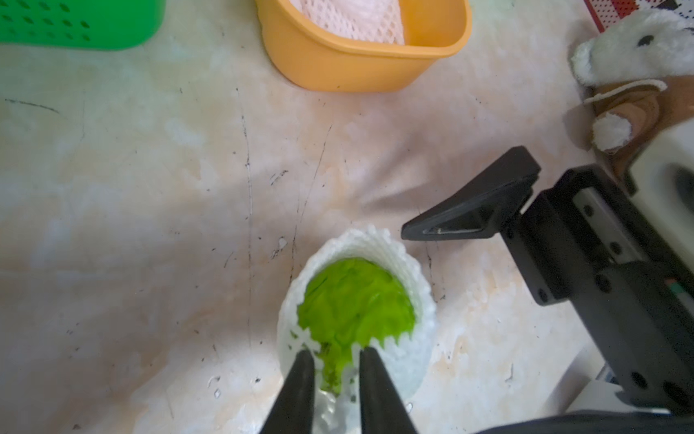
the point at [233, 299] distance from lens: 17.0 cm
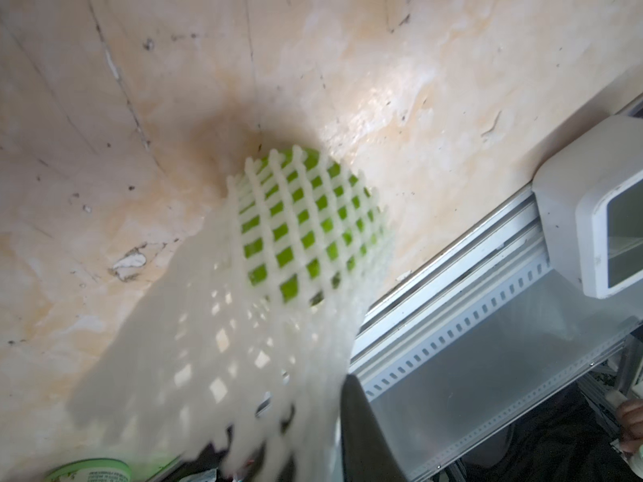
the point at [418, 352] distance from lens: 29.5 cm
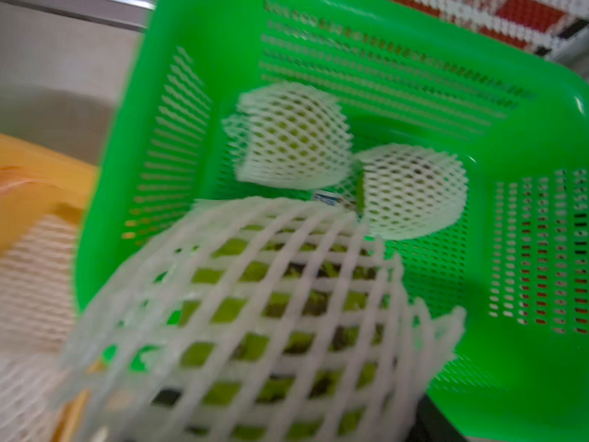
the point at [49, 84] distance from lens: 21.9 cm
